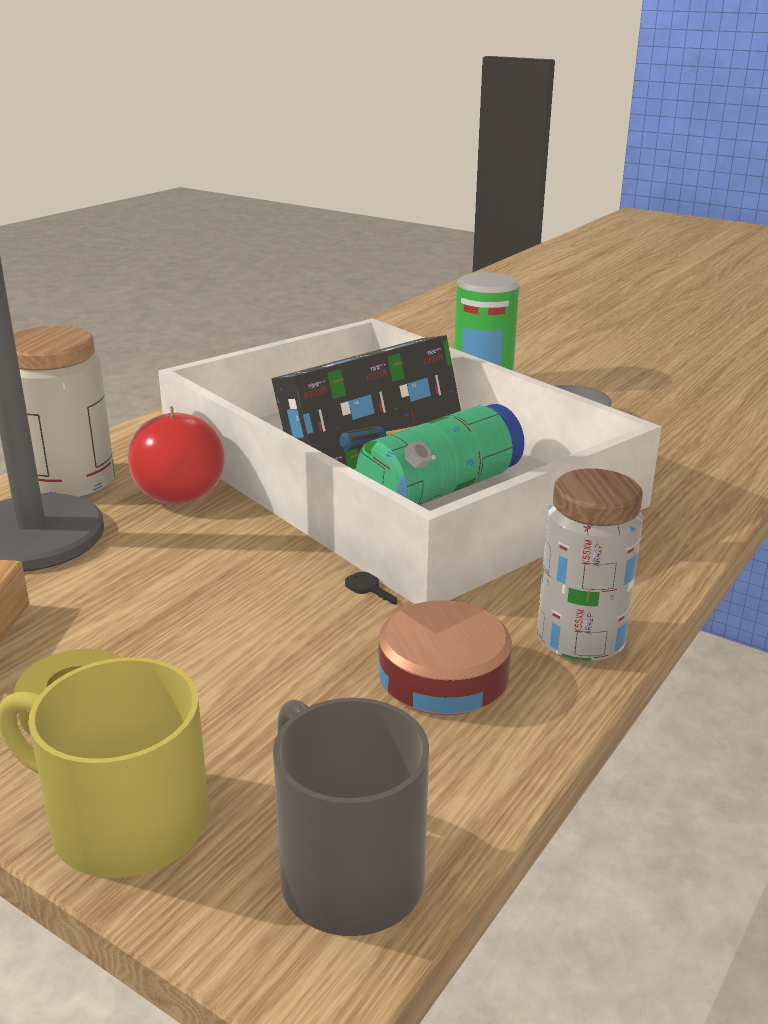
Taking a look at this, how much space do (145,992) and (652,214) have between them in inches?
69.75

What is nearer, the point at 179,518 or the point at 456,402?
the point at 179,518

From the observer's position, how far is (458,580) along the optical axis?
2.457 feet

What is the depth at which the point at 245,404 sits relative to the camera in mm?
1028

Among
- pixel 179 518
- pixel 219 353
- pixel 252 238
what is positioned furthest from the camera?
pixel 252 238

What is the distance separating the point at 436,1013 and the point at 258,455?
0.97 m

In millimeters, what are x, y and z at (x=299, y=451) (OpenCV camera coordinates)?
(-67, -48, 807)

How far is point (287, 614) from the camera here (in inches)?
28.87

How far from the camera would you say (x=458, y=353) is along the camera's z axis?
1008mm

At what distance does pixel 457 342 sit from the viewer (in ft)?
3.58

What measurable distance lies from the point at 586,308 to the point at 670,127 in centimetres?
70.7

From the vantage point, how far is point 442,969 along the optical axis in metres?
0.49

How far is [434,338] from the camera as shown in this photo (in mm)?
960

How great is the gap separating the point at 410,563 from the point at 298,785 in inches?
11.59

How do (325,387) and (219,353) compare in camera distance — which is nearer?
(325,387)

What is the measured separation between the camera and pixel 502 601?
0.75 m

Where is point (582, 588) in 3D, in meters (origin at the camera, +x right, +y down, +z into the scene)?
(0.127, 0.049, 0.652)

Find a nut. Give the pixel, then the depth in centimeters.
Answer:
(417, 454), 81.7 centimeters
